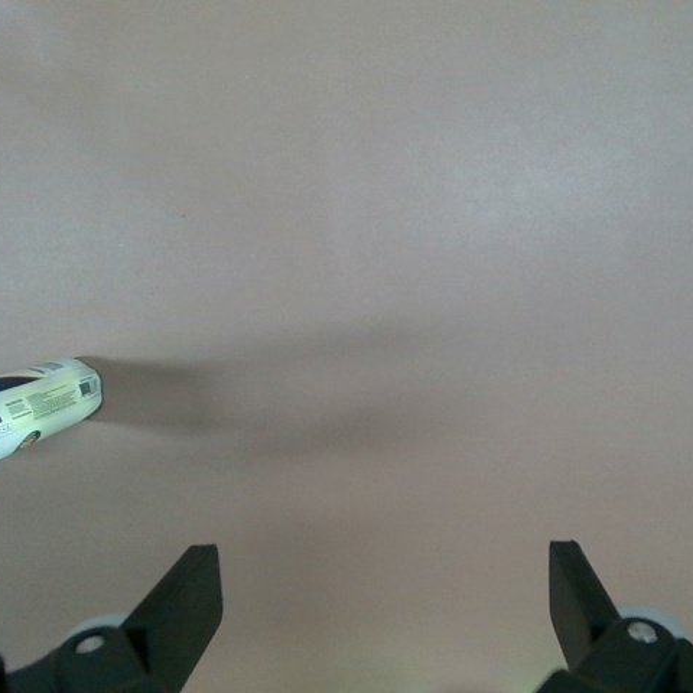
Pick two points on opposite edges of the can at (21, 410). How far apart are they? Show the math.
Physical size ≈ 7.0 cm
Edge pixels: (6, 374), (35, 442)
Apparent size = √((35 − 6)² + (442 − 374)²) = 74 px
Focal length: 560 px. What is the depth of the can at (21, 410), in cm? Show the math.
Distance from the camera = focal length × physical size / apparent size = 560 × 7.0 / 74 = 53.0 cm
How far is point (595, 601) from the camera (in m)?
0.117
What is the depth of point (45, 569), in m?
0.679
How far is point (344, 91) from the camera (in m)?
0.569
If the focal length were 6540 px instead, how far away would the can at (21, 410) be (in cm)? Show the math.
Distance from the camera = focal length × physical size / apparent size = 6540 × 7.0 / 74 = 618.6 cm
